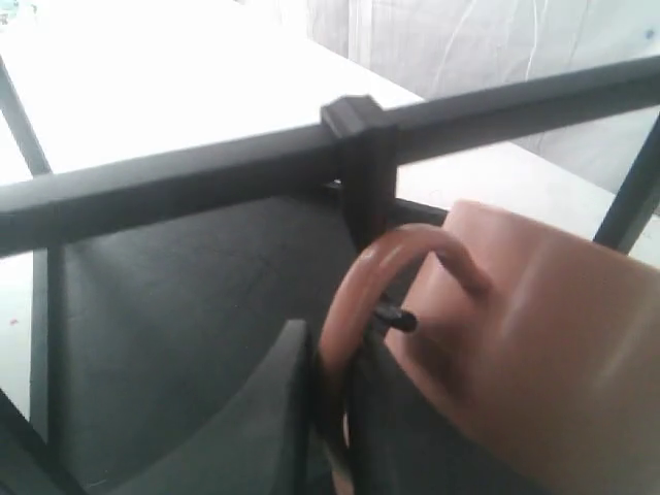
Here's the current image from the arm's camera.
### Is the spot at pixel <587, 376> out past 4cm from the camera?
Yes

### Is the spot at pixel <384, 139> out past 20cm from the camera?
No

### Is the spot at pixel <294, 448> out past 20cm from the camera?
No

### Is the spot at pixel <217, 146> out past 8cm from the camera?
Yes

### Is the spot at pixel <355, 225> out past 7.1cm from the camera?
Yes

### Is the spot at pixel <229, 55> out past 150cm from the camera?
No

